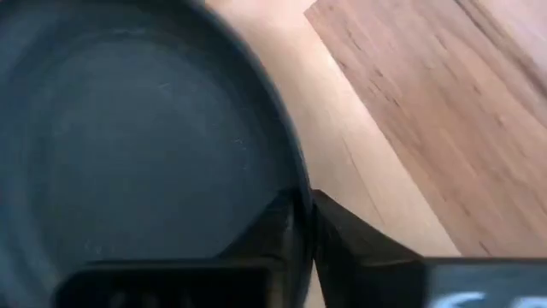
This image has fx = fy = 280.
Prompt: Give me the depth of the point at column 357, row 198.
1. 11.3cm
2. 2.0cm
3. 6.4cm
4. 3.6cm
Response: 1

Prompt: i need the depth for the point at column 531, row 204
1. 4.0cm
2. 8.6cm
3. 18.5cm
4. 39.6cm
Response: 2

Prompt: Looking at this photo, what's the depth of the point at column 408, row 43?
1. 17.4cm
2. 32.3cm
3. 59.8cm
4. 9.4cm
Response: 4

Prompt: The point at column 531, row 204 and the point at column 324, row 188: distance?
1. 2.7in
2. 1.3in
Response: 1

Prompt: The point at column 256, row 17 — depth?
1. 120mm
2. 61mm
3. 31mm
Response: 1

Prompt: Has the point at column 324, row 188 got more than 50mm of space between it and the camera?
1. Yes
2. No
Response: 1

